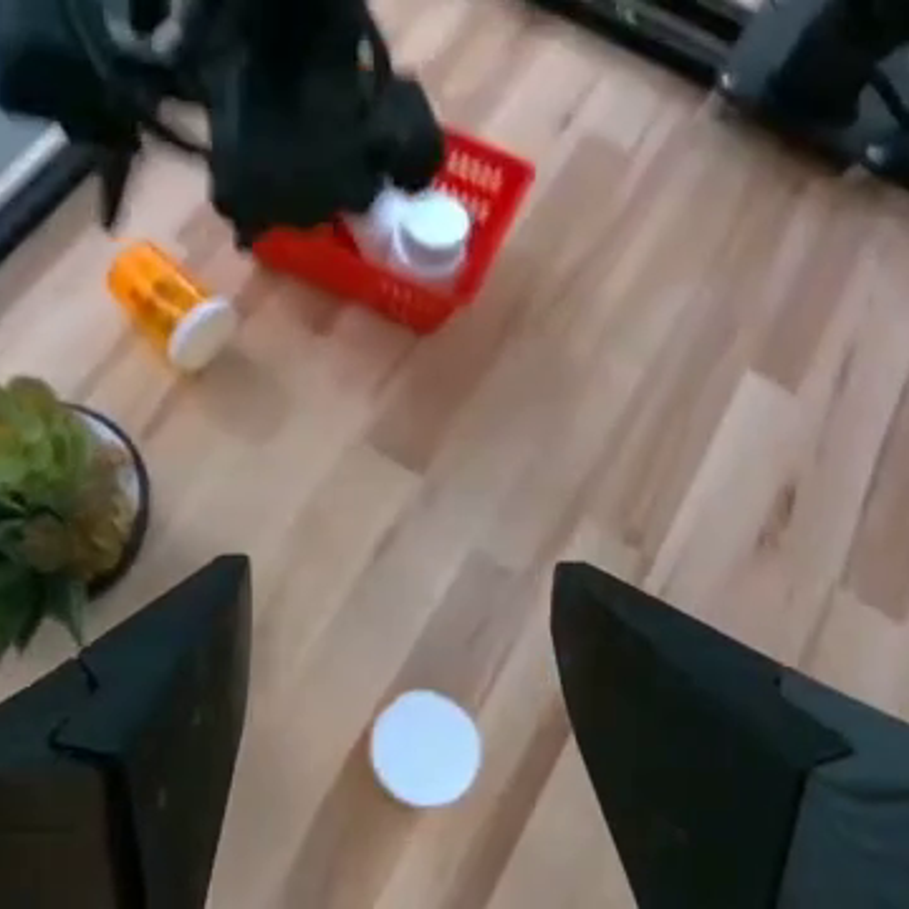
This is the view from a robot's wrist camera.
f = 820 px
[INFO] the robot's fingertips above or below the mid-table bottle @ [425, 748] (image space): above
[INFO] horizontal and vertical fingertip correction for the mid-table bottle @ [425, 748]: 0.025 m to the right / 0.169 m down
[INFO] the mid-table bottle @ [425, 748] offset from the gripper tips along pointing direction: 0.178 m
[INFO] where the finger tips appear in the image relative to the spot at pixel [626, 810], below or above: above
